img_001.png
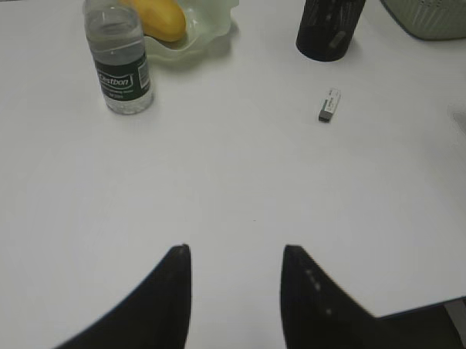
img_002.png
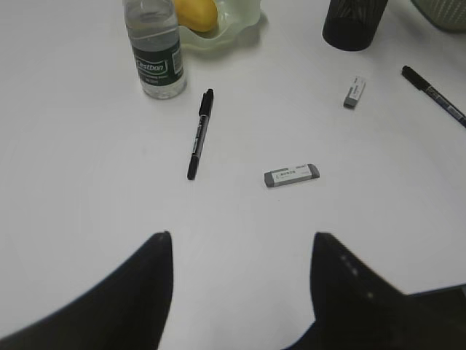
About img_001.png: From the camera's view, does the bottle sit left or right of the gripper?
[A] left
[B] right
A
